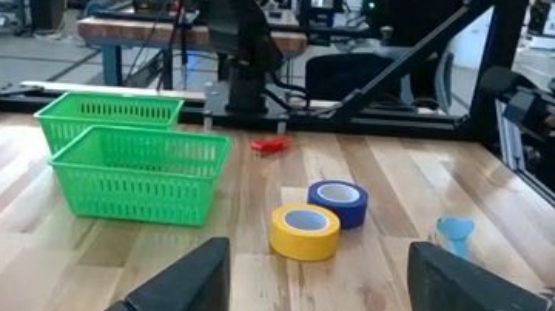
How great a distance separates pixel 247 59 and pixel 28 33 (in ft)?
13.59

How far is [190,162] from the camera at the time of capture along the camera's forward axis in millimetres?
550

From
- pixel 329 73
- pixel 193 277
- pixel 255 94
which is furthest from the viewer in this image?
pixel 329 73

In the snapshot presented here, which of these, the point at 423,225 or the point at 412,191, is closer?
the point at 423,225

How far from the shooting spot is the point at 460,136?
79.0cm

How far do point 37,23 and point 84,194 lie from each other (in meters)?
4.25

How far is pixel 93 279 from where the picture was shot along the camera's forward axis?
1.258 ft

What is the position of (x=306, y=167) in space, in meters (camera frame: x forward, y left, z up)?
(0.632, -0.036, -0.015)

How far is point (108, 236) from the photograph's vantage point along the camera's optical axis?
442mm

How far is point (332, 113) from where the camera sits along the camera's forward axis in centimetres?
77.9

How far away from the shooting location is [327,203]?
1.604ft

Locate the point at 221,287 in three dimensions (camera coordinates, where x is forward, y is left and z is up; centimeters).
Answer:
(8.8, 1.0, -2.4)

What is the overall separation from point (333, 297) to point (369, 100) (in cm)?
44.9

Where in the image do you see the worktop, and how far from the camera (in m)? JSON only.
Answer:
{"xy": [242, 236], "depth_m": 0.463}

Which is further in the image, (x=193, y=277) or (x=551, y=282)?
(x=551, y=282)

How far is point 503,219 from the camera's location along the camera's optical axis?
0.54 metres

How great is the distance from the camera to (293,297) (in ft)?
1.25

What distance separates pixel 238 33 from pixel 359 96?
0.21 m
